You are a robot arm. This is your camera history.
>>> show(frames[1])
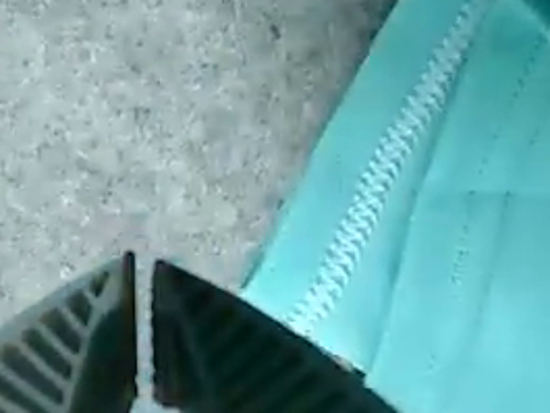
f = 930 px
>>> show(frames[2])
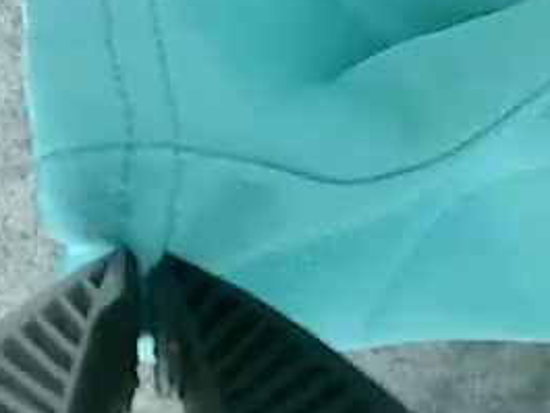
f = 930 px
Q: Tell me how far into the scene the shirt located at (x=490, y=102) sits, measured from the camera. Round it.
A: approximately 15 centimetres
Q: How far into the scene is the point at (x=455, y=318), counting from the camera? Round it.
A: approximately 19 centimetres
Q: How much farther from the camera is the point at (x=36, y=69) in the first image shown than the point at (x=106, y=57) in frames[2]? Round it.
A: 4 centimetres
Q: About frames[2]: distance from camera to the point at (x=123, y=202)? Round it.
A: approximately 14 centimetres
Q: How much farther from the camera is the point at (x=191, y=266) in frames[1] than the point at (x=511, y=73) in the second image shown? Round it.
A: 4 centimetres
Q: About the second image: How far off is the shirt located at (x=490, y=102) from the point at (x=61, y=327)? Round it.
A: approximately 8 centimetres
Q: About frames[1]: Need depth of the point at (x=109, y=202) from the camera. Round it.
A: approximately 19 centimetres
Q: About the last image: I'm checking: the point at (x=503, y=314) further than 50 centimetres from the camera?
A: no
